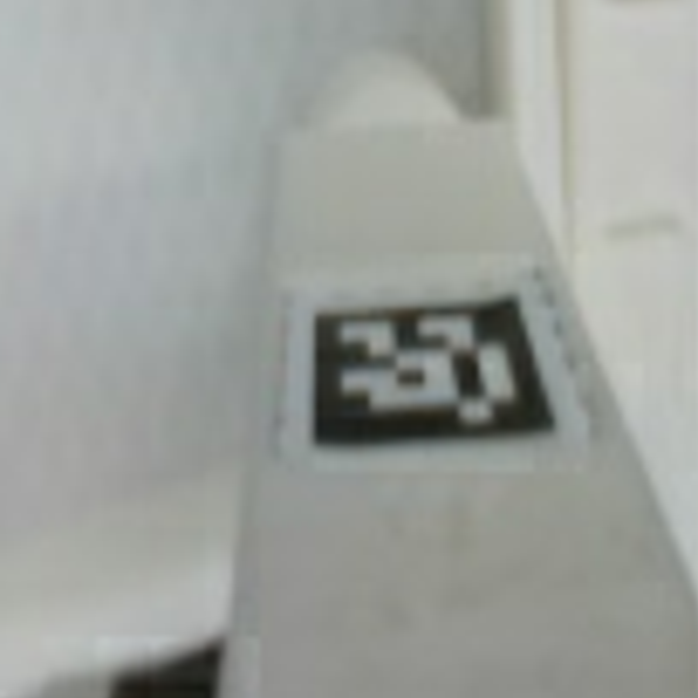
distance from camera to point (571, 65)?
15 centimetres
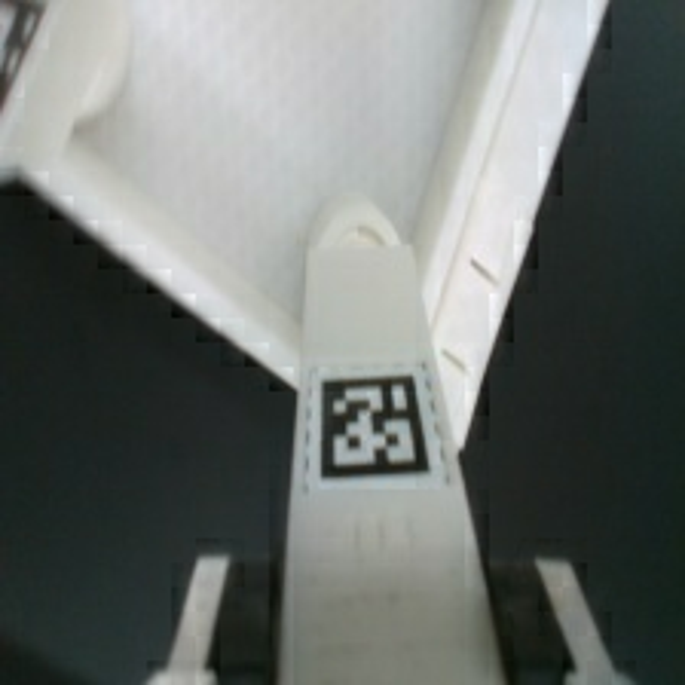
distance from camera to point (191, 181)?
17 centimetres
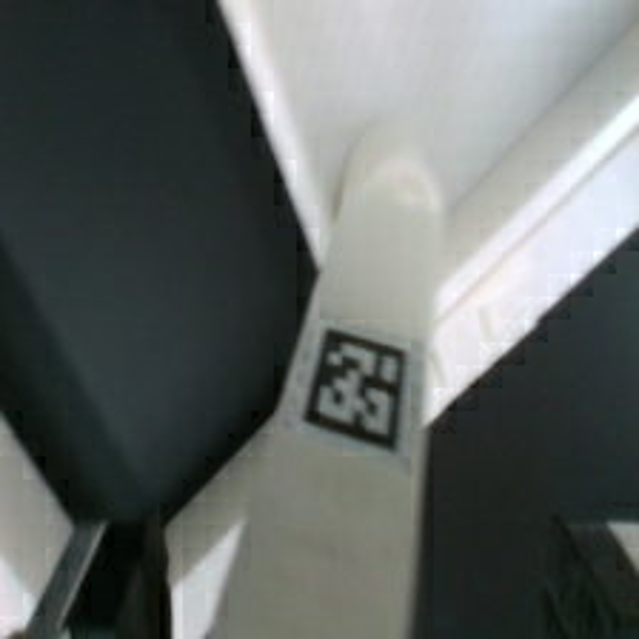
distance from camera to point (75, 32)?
16 centimetres
